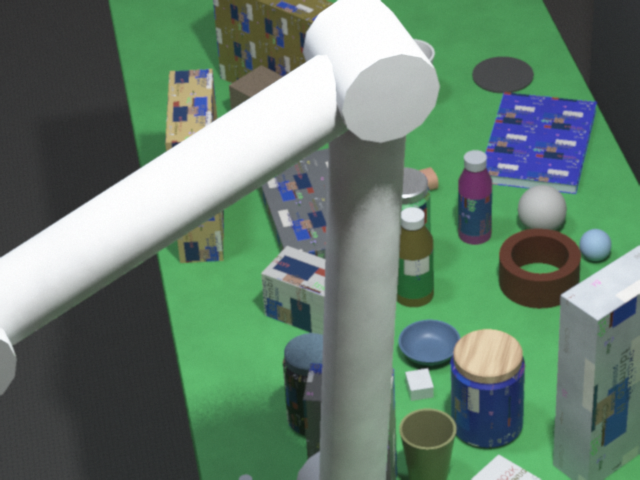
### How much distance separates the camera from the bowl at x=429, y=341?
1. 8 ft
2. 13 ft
1

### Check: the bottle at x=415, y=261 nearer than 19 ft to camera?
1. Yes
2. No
1

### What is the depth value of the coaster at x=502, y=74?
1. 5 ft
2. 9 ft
2

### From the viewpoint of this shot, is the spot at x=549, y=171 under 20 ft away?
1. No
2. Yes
2

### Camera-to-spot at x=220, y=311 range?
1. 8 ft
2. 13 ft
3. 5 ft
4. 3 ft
1

